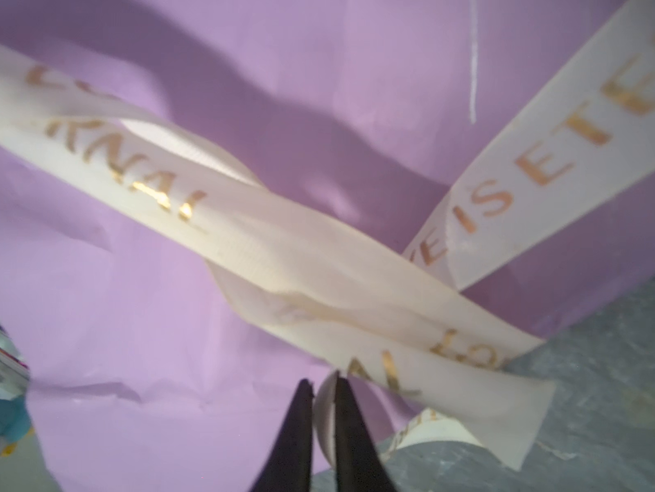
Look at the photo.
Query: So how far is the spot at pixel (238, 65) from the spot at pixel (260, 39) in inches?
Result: 0.3 in.
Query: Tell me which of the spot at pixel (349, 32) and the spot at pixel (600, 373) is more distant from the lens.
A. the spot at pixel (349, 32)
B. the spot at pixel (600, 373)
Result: B
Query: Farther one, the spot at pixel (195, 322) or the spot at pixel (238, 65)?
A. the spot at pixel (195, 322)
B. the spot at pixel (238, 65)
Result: A
